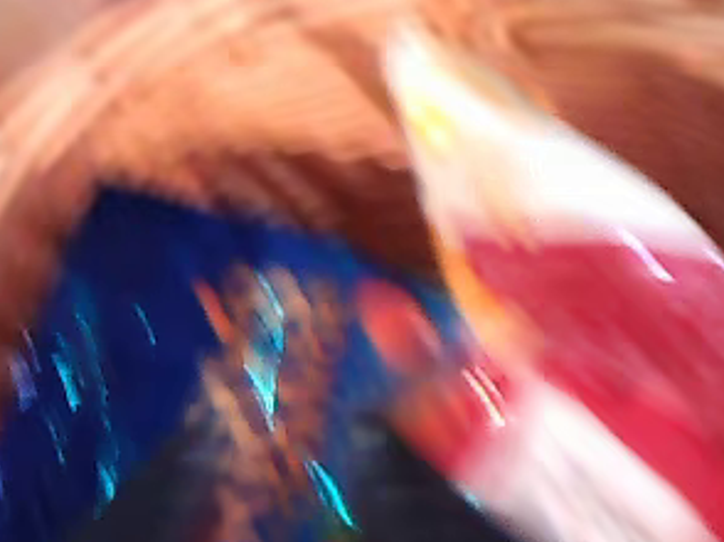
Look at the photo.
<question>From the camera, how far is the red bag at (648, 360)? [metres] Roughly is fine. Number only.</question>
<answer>0.17</answer>
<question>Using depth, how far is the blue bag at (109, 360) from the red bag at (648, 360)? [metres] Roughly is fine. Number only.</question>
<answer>0.12</answer>
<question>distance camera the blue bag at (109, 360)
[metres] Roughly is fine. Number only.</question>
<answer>0.23</answer>
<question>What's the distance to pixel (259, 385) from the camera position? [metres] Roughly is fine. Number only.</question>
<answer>0.24</answer>
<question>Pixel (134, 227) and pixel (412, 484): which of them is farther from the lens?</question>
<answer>pixel (134, 227)</answer>
